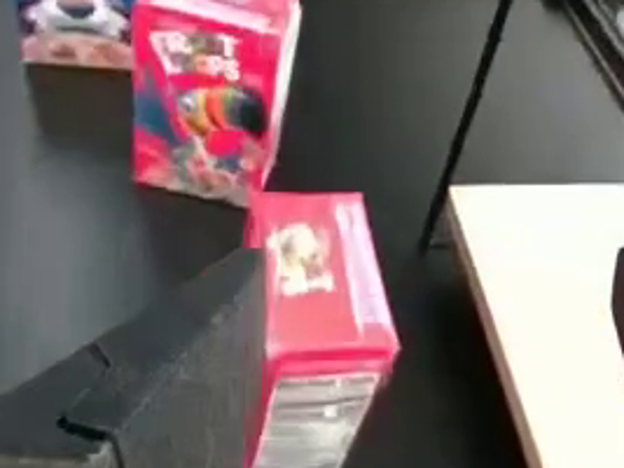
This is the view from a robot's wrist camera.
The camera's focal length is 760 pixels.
- Give me the direct distance from pixel <127, 223> to pixel <389, 125>.
A: 94 mm B: 184 mm
- B
- What distance is pixel <155, 324> from the camera at?
A: 44 mm B: 83 mm
- B
- I'd like the distance from the camera to pixel <333, 342>.
A: 396 mm B: 246 mm
- B
- Which of pixel <269, 223> and pixel <188, 190> is at the front, depth-wise?
A: pixel <269, 223> B: pixel <188, 190>
- A
- Which is further into the scene, pixel <127, 223> or pixel <389, 125>?
A: pixel <127, 223> B: pixel <389, 125>
- B
- Determine whether pixel <57, 69> is located at a distance greater than 640 mm from the camera.
A: No B: Yes
- A
- Estimate the real-world distance between pixel <188, 190> and pixel <333, 342>.
A: 24 mm B: 103 mm C: 49 mm D: 215 mm
- D
